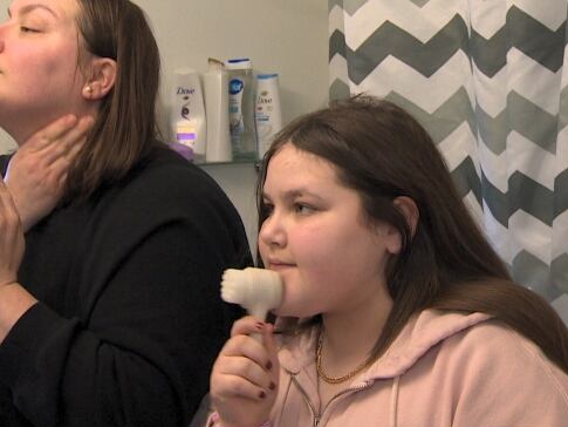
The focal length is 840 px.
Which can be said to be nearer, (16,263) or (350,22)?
(16,263)

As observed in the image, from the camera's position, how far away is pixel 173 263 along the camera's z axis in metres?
0.88

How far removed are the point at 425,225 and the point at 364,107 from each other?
5.3 inches

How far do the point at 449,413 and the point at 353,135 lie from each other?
27cm

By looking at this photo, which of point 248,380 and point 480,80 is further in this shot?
point 480,80

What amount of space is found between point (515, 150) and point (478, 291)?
465 mm

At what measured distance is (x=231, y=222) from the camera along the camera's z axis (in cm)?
98

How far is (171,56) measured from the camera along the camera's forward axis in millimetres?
1720

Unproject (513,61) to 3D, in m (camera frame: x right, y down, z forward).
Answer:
(0.32, -0.21, 1.19)

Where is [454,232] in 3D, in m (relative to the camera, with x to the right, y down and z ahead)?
(0.17, 0.02, 0.83)

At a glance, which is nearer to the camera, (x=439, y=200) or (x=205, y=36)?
(x=439, y=200)

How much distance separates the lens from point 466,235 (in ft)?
2.76

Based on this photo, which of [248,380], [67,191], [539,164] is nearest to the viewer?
[248,380]

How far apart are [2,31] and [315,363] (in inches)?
21.9

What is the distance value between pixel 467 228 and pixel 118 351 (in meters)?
0.37

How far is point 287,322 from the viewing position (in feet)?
3.07

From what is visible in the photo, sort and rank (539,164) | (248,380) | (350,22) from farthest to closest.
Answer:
(350,22)
(539,164)
(248,380)

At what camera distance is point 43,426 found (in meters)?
0.82

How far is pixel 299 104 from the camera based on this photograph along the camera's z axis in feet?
6.26

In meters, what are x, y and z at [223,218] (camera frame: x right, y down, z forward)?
(-0.07, 0.01, 0.96)

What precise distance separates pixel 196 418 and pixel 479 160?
0.64 m

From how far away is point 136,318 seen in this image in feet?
2.80

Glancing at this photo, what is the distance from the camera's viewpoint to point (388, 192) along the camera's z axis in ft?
2.64
